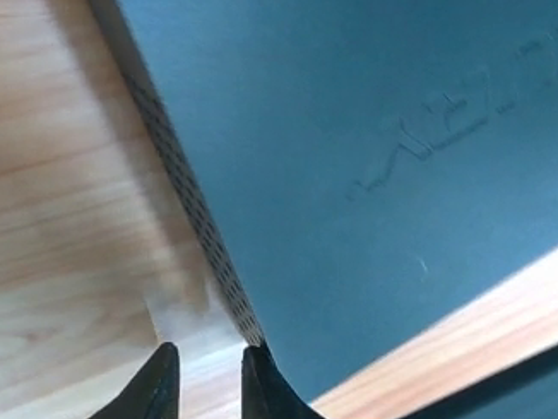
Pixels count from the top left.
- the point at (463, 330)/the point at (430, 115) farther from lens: The point at (463, 330)
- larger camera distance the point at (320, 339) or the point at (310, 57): The point at (320, 339)
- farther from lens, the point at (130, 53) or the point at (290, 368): The point at (290, 368)
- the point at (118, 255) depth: 134 millimeters
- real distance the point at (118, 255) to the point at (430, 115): 65 millimeters
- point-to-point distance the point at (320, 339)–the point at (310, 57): 55 millimeters
